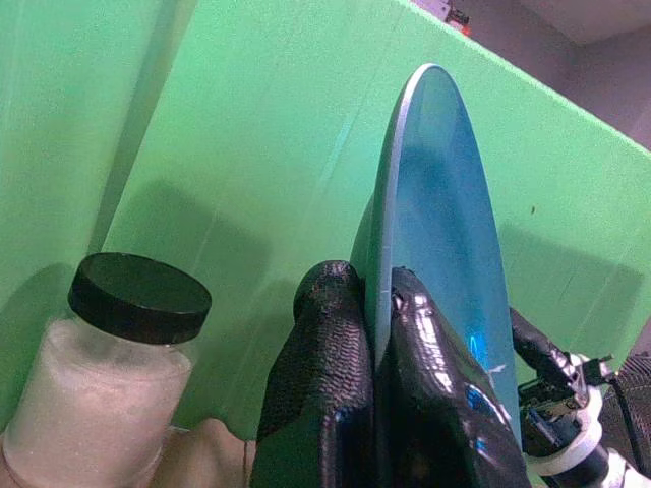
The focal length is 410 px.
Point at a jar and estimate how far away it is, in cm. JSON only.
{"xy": [125, 373], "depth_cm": 29.4}
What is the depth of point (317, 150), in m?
0.395
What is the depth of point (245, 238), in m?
0.395
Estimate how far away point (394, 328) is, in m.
0.069
